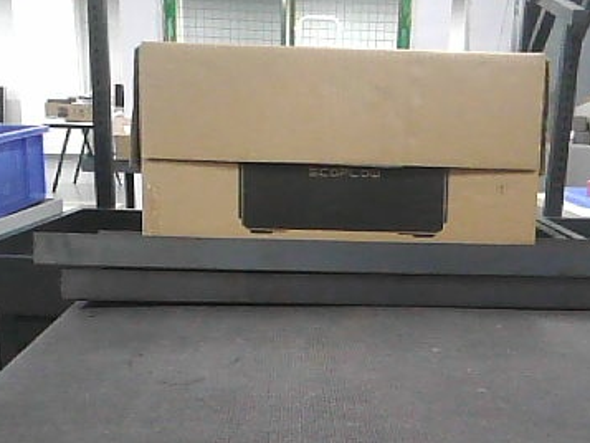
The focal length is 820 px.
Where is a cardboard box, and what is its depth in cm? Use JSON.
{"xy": [278, 141], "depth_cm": 90.3}
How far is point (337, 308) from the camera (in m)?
0.94
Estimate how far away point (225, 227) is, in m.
0.92
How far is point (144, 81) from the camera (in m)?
0.91
